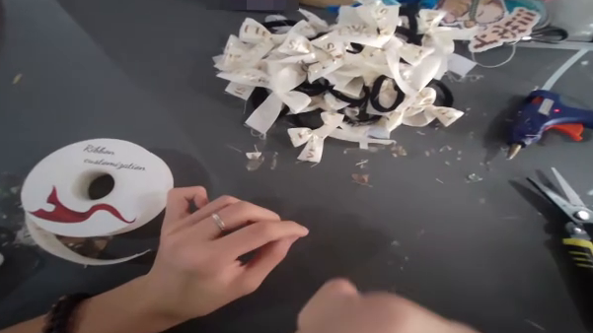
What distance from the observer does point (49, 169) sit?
284 millimetres

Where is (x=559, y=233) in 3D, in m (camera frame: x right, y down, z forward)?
(0.268, 0.090, 0.318)

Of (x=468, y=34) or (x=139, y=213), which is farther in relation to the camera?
(x=468, y=34)

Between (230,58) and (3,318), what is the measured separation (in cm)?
35.4

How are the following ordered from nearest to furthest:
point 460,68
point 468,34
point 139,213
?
point 139,213 < point 468,34 < point 460,68

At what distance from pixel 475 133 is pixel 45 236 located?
0.45 meters

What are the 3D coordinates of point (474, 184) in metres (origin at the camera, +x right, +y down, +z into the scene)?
(0.188, 0.025, 0.328)

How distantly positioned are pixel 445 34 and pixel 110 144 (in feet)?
1.19

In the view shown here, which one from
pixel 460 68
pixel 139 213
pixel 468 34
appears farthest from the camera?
pixel 460 68

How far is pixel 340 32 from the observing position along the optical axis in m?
0.26

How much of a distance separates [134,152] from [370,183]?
232 millimetres

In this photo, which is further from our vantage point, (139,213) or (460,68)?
(460,68)

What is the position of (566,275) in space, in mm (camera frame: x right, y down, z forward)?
(263, 141, 307)

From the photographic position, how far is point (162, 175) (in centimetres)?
29.1

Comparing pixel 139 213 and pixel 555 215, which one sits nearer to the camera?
pixel 139 213

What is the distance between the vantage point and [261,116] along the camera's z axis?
32.9 cm

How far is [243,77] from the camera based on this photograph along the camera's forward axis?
315 mm

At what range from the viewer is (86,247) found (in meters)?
0.29

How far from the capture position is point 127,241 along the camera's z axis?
293mm

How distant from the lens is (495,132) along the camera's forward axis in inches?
13.83

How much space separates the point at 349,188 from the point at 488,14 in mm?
339

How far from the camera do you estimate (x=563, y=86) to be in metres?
0.38

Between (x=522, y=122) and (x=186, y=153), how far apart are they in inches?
14.20
